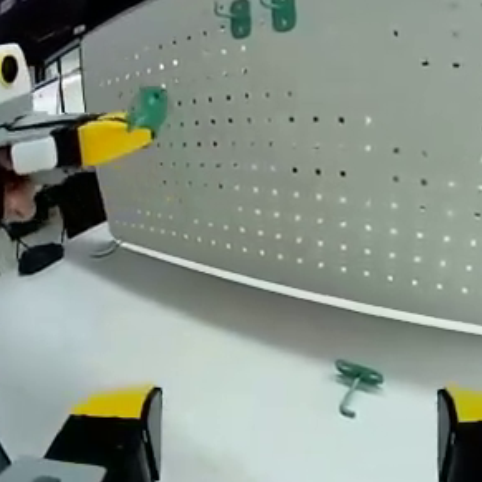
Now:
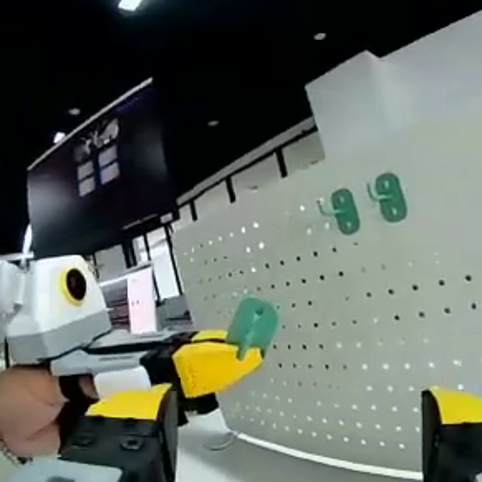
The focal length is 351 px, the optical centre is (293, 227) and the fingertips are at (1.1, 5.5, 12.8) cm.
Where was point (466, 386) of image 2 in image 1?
[350, 224]
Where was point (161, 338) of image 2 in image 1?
[71, 118]
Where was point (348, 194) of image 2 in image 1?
[246, 3]
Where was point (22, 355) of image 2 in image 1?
out of view
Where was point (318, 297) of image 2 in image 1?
[205, 96]
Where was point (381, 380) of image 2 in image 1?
[258, 188]
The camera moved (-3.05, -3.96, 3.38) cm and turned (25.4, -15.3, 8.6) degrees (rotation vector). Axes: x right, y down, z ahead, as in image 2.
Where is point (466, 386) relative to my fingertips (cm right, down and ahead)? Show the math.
Same point in image 1: (350, 224)
Lens distortion: too large to triangulate
Depth ≈ 27.2 cm
Right of the camera ≈ 16.0 cm
Down from the camera ≈ 14.8 cm
Offset = (right, down, depth) − fingertips = (16.0, 14.8, 27.2) − (1.1, 5.5, 12.8) = (14.9, 9.3, 14.4) cm
Between the fingers? no
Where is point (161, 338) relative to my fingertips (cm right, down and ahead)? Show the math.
Same point in image 1: (71, 118)
Lens distortion: too large to triangulate
Depth ≈ 21.7 cm
Right of the camera ≈ -8.9 cm
Down from the camera ≈ 7.6 cm
Offset = (right, down, depth) − fingertips = (-8.9, 7.6, 21.7) − (1.1, 5.5, 12.8) = (-10.0, 2.1, 8.9) cm
Between the fingers? no
